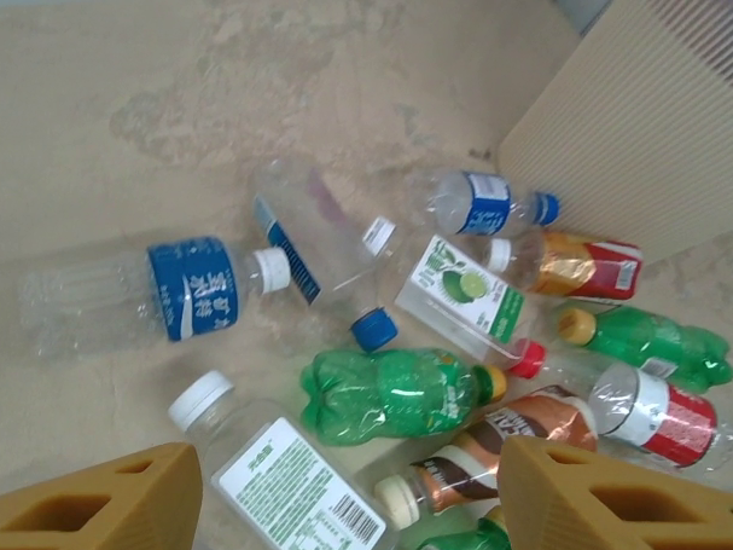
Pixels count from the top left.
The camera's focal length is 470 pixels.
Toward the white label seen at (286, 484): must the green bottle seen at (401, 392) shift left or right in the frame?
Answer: left
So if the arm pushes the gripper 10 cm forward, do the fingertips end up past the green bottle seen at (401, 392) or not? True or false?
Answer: False.
